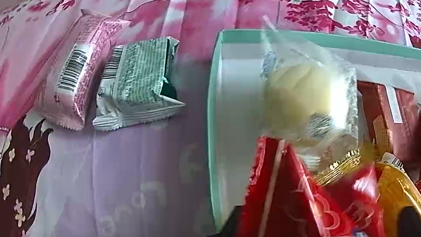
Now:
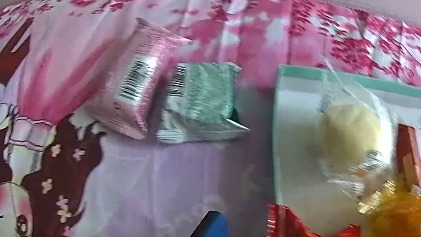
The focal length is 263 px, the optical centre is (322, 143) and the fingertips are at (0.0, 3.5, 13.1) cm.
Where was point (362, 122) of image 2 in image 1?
[309, 83]
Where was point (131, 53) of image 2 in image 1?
[70, 43]
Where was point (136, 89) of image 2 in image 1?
[74, 79]
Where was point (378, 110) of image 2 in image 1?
[329, 67]
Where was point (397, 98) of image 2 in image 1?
[364, 57]
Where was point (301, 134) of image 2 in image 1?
[246, 104]
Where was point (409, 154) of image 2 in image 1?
[379, 116]
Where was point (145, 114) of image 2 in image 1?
[83, 103]
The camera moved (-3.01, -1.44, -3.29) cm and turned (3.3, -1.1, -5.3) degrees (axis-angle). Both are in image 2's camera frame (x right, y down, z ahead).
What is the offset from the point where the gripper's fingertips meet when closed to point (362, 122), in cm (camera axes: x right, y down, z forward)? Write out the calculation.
Same point in image 1: (309, 83)
Lens distortion: small
Without the rotation = (309, 83) rotated by (-3.3, 1.1, 5.3) degrees = (319, 98)
Parallax in x = 319 − 362 = -43 px
Pixels from centre = 319 − 322 = -3 px
Depth = (focal length × move right − pixels from centre × move ahead) ÷ parallax = (263 × (-3.01) − (-3) × (-3.29)) ÷ (-43) = (-791.63 − 9.87) ÷ (-43) = -801.5 ÷ (-43) = 18.6 cm
Right of the camera = (x − centre x) × depth ÷ focal length = (362 − 322) × 18.6 ÷ 263 = 2.8 cm
Down from the camera = (y − centre y) × depth ÷ focal length = (122 − 143) × 18.6 ÷ 263 = -1.5 cm
Offset = (right, down, depth) − fingertips = (2.8, -1.5, 18.6) − (0.0, 3.5, 13.1) = (2.8, -5.0, 5.5) cm
Between the fingers? no
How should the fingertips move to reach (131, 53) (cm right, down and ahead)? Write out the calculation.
Same point in image 1: (70, 43)
Lens distortion: too large to triangulate
Depth ≈ 15.8 cm
Right of the camera ≈ -15.1 cm
Down from the camera ≈ -7.1 cm
Offset = (right, down, depth) − fingertips = (-15.1, -7.1, 15.8) − (0.0, 3.5, 13.1) = (-15.1, -10.6, 2.7) cm
Between the fingers? no
